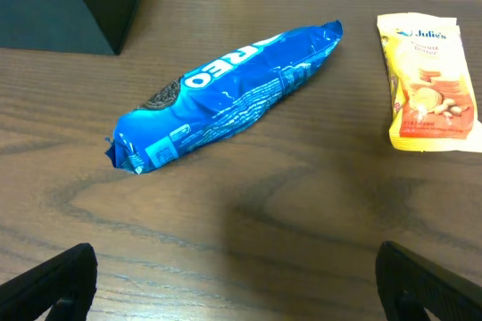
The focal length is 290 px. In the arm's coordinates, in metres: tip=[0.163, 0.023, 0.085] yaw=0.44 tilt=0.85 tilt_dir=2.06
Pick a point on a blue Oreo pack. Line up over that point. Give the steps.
Blue Oreo pack: pixel (210, 105)
Spot straight below the gripper: (240, 276)
Error right in the image ≈ -0.019 m
Error up in the image ≈ 0.104 m
Image right, in the arm's axes = (cos(yaw), sin(yaw)) = (cos(0.44), sin(0.44)) = (0.905, 0.426)
Image up, in the arm's axes = (-sin(yaw), cos(yaw)) = (-0.426, 0.905)
Move = error right · image right + error up · image up = -0.019 · (0.905, 0.426) + 0.104 · (-0.426, 0.905) = (-0.061, 0.086) m
Target = tip + move = (0.163, 0.023) + (-0.061, 0.086) = (0.102, 0.109) m
Distance to move = √((-0.061)² + 0.086²) = 0.105 m
Lined up before the move (within 0.02 m)? 0.105 ≥ 0.02, so no
